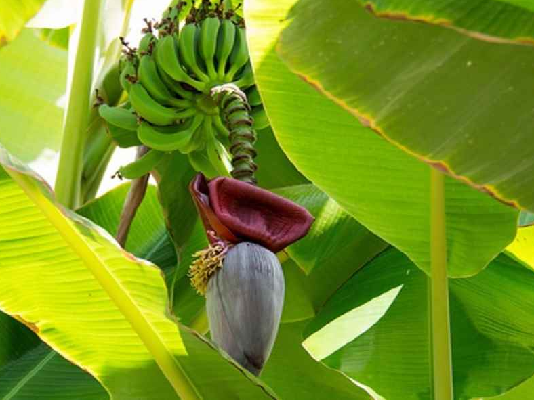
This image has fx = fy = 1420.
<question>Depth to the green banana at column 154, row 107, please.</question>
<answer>I'd say 235.1 centimetres.</answer>
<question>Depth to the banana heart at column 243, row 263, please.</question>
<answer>I'd say 186.4 centimetres.</answer>
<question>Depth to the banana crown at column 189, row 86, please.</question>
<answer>I'd say 238.6 centimetres.</answer>
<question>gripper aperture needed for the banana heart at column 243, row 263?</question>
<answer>Roughly 11.7 centimetres.</answer>
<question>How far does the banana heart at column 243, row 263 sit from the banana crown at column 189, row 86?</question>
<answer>Somewhere around 58.9 centimetres.</answer>
